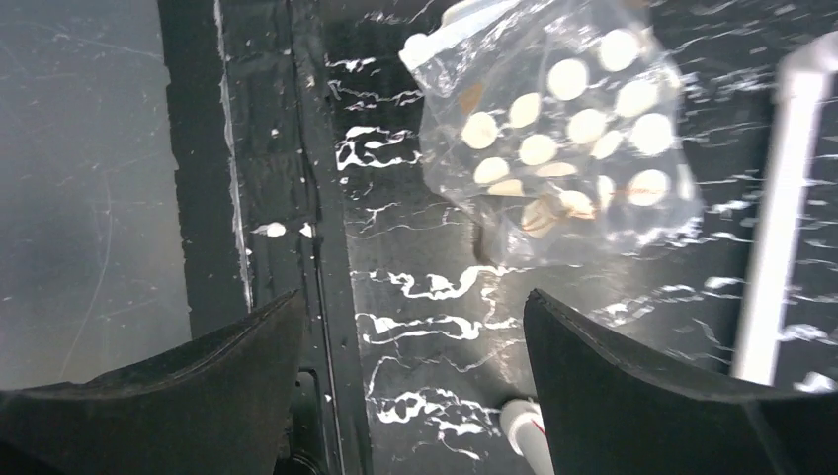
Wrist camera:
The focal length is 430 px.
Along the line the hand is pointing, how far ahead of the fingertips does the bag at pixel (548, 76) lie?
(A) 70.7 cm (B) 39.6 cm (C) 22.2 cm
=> (C) 22.2 cm
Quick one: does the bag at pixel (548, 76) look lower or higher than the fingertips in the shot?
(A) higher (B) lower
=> (A) higher
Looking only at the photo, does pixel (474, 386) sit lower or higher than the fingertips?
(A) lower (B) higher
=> (A) lower
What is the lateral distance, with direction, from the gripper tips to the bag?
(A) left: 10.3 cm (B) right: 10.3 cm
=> (B) right: 10.3 cm
